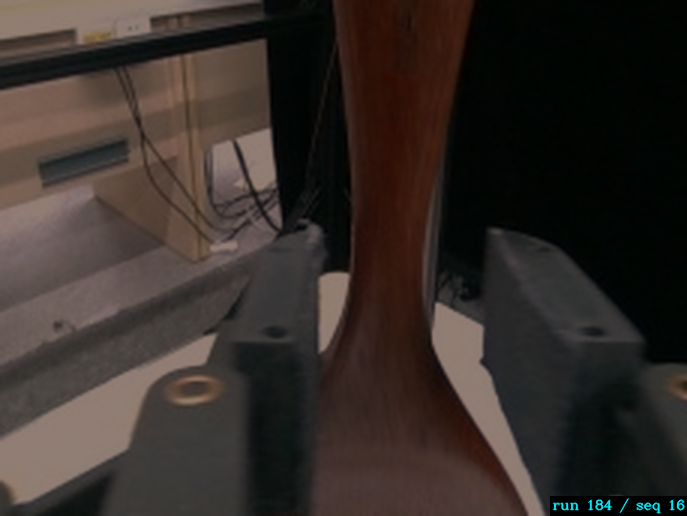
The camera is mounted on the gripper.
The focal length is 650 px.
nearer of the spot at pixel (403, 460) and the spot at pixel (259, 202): The spot at pixel (403, 460)
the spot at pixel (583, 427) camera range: 8 centimeters
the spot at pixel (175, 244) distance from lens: 179 centimeters
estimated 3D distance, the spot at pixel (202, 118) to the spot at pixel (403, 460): 156 centimeters
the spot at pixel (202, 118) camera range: 158 centimeters
